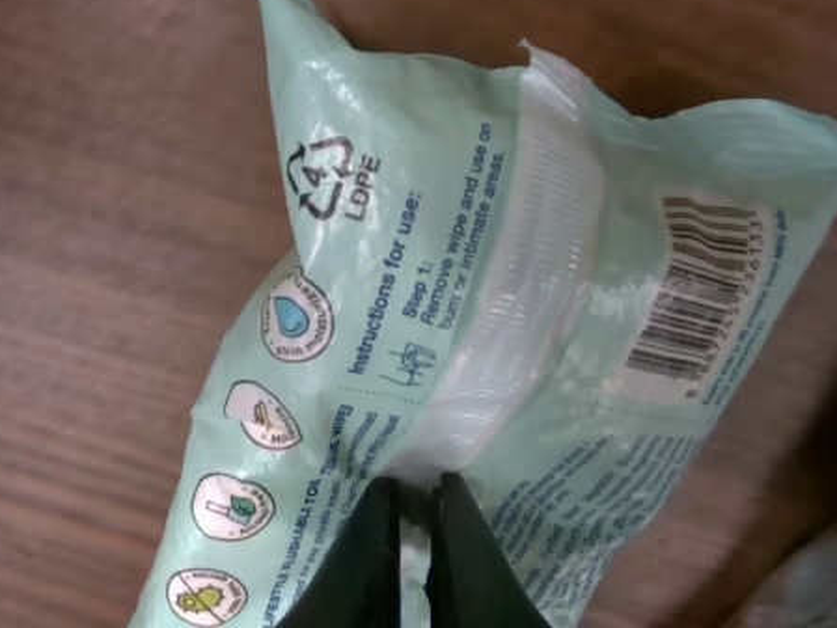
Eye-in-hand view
(1) In the image, which vertical direction moves the gripper away from the barcode?
Solution: Down.
(2) which direction does the packet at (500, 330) need to be dragged to reach the barcode, right or left?
Solution: Right.
(3) To get to the barcode, does the packet need to travel up or down in the frame?
Solution: Up.
